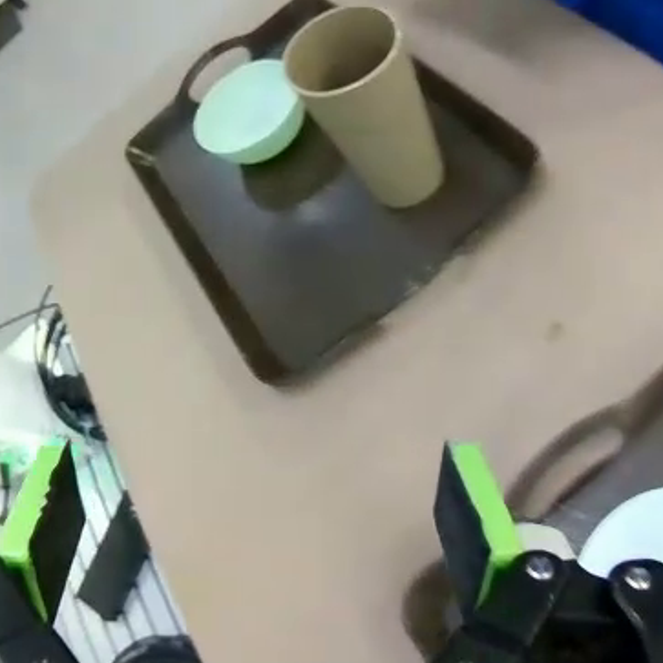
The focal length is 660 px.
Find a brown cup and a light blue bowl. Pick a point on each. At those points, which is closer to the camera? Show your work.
Brown cup: pixel (347, 63), depth: about 49.1 cm
Light blue bowl: pixel (251, 114), depth: about 63.0 cm
Compare the depths: 49.1 < 63.0
Closer: brown cup
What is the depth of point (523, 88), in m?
0.538
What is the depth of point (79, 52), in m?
2.768
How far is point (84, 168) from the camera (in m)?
0.815
